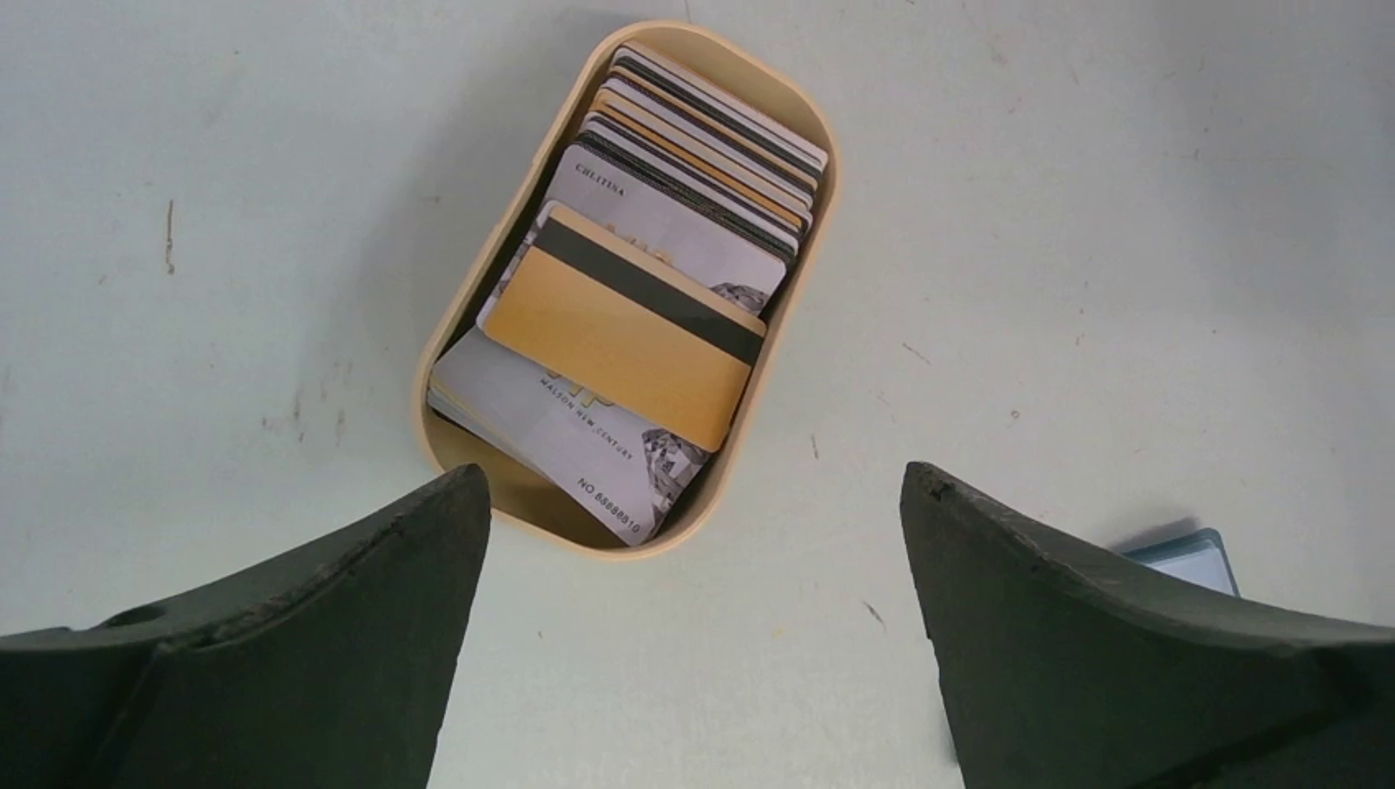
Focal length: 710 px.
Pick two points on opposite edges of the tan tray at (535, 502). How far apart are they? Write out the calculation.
Physical size ≈ 18.7 cm
Edge pixels: (522, 524), (754, 60)
Apparent size = √((754 − 522)² + (524 − 60)²) = 519 px
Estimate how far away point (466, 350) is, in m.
0.22
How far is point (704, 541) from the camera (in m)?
0.27
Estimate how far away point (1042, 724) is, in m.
0.09
